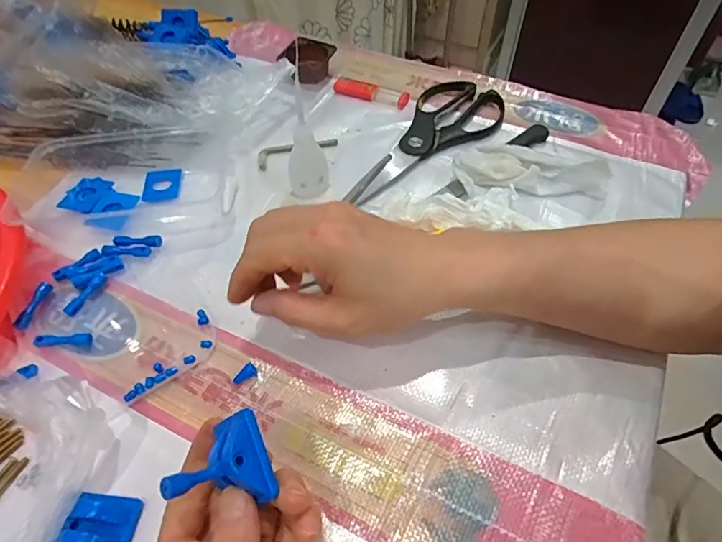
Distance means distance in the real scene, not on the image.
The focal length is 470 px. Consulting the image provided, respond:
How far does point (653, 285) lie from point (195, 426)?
0.30 metres

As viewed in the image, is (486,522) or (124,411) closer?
(486,522)

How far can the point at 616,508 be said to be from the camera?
0.851 ft

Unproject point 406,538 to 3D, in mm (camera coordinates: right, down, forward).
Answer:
(25, 145, 253)

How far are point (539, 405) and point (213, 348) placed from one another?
220 mm

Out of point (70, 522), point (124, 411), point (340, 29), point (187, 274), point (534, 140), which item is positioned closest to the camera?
point (70, 522)

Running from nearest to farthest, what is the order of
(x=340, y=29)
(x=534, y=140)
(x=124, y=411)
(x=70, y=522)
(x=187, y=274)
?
(x=70, y=522) < (x=124, y=411) < (x=187, y=274) < (x=534, y=140) < (x=340, y=29)

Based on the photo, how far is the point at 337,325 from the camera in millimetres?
264

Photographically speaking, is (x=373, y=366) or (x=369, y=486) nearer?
(x=369, y=486)

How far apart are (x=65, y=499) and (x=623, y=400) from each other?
336mm

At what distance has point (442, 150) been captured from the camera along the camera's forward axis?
1.463 ft

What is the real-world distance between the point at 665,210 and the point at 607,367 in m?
0.18

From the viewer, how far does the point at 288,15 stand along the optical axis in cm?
113.8

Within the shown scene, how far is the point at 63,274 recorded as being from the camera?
1.174ft

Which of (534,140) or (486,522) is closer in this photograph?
(486,522)

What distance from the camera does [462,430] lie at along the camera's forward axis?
286 mm

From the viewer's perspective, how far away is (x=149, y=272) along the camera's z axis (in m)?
0.37

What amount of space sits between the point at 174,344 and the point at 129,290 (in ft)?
0.22

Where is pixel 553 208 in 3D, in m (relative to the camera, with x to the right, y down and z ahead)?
(0.167, -0.055, 0.405)

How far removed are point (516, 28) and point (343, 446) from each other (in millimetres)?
1980

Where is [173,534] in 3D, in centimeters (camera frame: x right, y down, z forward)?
(-8.9, 12.5, 22.1)

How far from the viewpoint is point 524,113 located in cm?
48.8

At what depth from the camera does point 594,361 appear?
31.6cm
